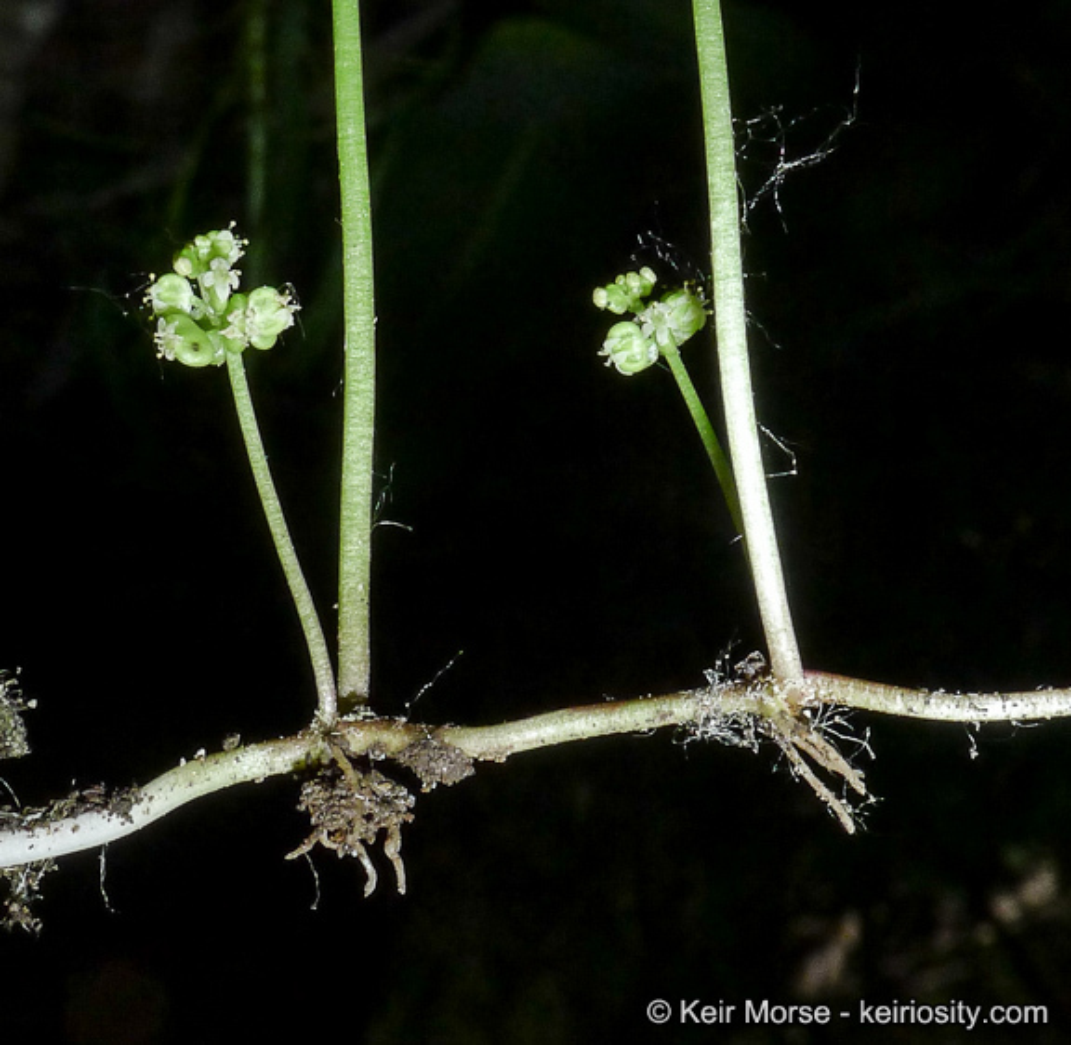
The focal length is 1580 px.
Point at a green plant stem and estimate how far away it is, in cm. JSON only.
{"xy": [283, 542], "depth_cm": 7.1}
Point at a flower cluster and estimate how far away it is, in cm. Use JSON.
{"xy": [214, 304], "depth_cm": 6.9}
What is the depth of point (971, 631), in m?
0.089
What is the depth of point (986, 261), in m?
0.091
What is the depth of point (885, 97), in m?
0.094
